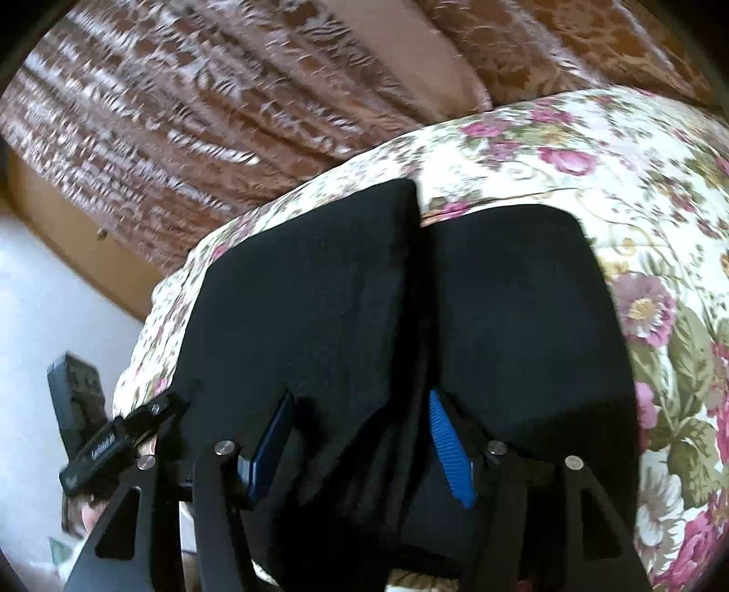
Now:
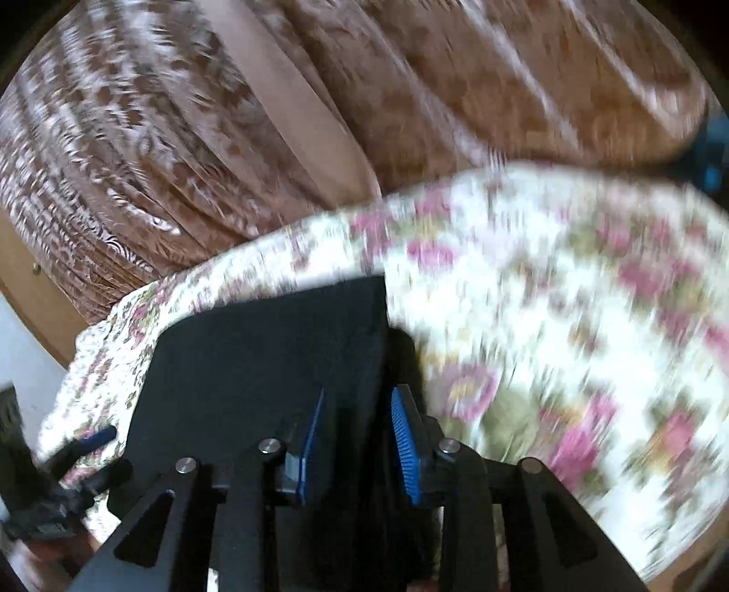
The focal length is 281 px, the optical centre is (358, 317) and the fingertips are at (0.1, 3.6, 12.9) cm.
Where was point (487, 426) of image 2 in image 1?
[672, 355]
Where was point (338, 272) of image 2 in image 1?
[459, 172]
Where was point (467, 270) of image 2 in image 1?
[610, 175]
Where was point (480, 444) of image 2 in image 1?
[669, 377]
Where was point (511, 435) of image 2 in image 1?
[694, 368]
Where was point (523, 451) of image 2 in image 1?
[705, 389]
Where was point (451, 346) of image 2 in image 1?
[620, 258]
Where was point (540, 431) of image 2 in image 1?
[715, 367]
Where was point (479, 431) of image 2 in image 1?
[667, 360]
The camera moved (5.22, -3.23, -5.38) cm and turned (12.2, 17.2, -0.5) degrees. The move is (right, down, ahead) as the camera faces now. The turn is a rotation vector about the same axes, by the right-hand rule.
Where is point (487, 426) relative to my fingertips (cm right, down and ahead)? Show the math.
Match in image 1: (672, 355)
Lens distortion: too large to triangulate
Depth: about 16.8 cm
Right of the camera: about 8.8 cm
Down from the camera: about 7.4 cm
Offset = (right, down, depth) - fingertips = (8.8, 7.4, 16.8) - (0.1, 3.6, 12.9) = (8.7, 3.8, 3.9) cm
Between the fingers? no
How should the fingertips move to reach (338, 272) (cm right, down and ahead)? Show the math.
Match in image 1: (459, 172)
Lens distortion: too large to triangulate
Depth: about 36.1 cm
Right of the camera: about -2.7 cm
Down from the camera: about -5.9 cm
Offset = (right, down, depth) - fingertips = (-2.7, -5.9, 36.1) - (0.1, 3.6, 12.9) = (-2.8, -9.5, 23.2) cm
Between the fingers? no
